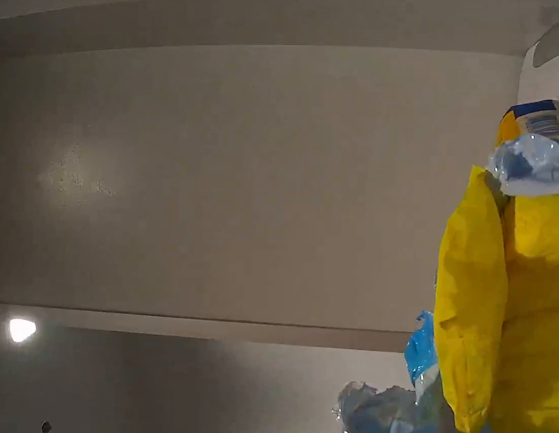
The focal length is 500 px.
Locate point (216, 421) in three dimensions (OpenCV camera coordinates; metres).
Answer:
(-0.406, 1.174, 2.839)

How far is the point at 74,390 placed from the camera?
2433 millimetres

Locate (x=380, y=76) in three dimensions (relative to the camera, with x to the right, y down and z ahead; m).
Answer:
(0.143, -0.209, 0.741)

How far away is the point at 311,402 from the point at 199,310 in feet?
6.619

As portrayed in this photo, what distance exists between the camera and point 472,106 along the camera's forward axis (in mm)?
709

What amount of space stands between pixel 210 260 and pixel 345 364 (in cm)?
193.3

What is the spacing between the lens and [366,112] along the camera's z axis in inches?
29.65

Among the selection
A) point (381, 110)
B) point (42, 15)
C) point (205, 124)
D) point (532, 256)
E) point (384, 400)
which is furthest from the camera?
point (205, 124)

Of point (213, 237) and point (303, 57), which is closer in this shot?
point (303, 57)

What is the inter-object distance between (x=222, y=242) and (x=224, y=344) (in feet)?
6.642

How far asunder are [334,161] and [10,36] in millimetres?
476

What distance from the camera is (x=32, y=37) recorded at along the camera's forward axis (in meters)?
0.728

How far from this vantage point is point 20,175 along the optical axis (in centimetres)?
93.6

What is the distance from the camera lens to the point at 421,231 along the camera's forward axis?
75.2cm

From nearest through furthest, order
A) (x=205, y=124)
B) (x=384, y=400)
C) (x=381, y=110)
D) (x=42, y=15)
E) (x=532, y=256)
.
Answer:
(x=532, y=256) → (x=384, y=400) → (x=42, y=15) → (x=381, y=110) → (x=205, y=124)

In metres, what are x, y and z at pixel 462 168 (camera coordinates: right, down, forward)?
(0.269, -0.080, 0.722)

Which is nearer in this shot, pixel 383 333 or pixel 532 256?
pixel 532 256

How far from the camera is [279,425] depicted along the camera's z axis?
2744 millimetres

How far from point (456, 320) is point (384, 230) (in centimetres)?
59.2

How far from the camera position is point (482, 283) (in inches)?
7.33

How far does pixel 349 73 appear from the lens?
754 millimetres

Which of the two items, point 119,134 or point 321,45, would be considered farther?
point 119,134

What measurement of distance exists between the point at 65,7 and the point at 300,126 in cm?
35.2
